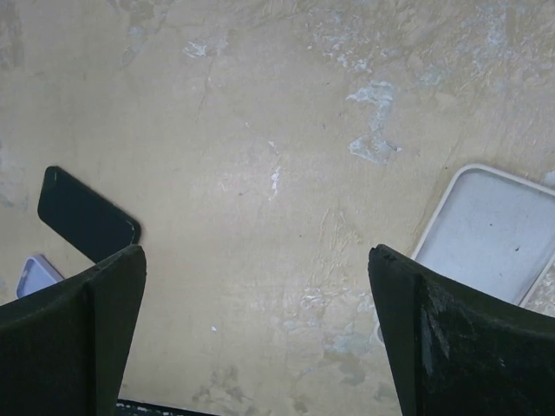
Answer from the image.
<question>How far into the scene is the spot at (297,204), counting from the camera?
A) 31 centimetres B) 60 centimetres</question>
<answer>A</answer>
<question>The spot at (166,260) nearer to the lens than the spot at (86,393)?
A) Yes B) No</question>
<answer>B</answer>
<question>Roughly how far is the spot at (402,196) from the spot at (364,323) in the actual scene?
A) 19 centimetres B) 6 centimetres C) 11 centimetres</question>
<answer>C</answer>
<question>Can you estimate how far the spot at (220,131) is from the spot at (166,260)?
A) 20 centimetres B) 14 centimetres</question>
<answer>B</answer>
